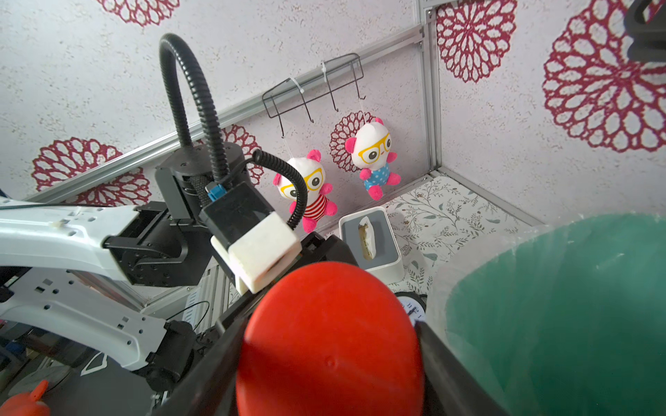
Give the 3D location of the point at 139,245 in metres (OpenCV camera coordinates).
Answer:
(-0.164, 0.034, 0.199)

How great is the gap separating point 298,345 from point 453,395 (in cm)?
4.6

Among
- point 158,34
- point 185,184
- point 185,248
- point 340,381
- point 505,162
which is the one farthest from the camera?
point 505,162

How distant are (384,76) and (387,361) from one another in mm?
662

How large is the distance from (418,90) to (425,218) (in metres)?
0.343

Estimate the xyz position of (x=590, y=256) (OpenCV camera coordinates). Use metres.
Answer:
(0.230, 0.044, 0.205)

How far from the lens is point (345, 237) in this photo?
0.579 m

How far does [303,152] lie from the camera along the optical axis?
648 mm

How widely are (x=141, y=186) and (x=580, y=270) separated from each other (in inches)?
31.05

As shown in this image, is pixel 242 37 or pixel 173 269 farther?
pixel 242 37

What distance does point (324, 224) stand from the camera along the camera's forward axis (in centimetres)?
69.5

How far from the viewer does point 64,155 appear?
499 millimetres

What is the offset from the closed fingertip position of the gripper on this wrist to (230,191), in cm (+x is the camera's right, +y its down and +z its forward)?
(-5.8, -5.7, 3.7)

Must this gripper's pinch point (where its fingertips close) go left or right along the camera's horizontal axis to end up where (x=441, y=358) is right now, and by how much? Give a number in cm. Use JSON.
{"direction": "right", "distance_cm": 3.5}

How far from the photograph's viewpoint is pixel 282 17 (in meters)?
0.499

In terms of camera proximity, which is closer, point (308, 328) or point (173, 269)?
point (308, 328)

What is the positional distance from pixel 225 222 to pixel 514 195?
66.4 centimetres

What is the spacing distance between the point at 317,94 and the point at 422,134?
36.1 cm

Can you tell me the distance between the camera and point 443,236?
0.549m

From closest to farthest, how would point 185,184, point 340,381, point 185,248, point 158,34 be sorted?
point 340,381 → point 185,184 → point 185,248 → point 158,34

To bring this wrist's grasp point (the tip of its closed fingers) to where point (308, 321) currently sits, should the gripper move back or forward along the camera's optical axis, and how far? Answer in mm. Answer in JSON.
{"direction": "back", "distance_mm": 19}

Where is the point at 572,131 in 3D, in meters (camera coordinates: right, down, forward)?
(0.413, -0.115, 0.396)

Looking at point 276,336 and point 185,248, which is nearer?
point 276,336

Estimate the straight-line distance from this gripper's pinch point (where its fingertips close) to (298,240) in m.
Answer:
0.048

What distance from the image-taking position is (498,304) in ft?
0.707

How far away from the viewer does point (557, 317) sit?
234 mm

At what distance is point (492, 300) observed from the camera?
210 mm
